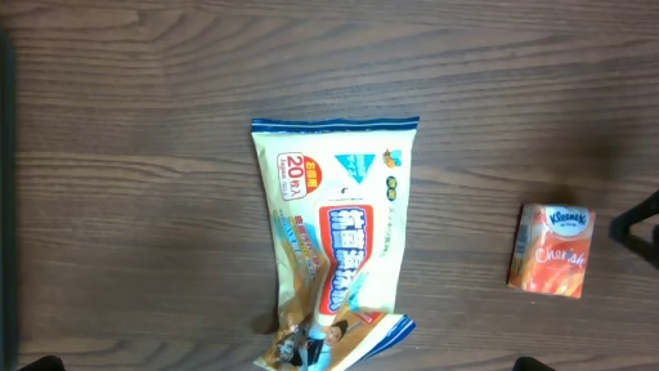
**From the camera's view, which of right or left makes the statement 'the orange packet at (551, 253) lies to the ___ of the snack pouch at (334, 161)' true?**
Right

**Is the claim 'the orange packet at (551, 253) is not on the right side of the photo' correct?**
No

